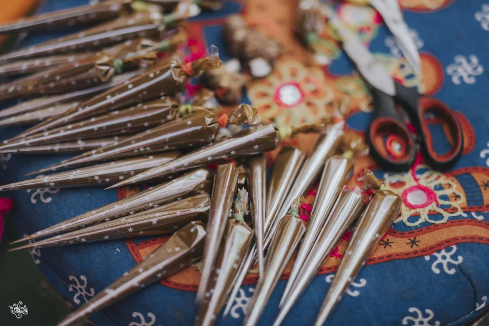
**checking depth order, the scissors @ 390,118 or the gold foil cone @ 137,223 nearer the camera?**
The gold foil cone sits closer.

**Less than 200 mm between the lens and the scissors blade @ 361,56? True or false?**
false

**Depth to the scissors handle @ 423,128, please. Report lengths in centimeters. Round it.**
Maybe 33 cm.

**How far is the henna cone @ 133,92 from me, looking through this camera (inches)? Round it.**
Looks like 12 in.

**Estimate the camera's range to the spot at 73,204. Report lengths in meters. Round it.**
0.30 m, roughly.

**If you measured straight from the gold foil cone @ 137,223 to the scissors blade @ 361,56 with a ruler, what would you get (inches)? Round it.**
Around 8 in.

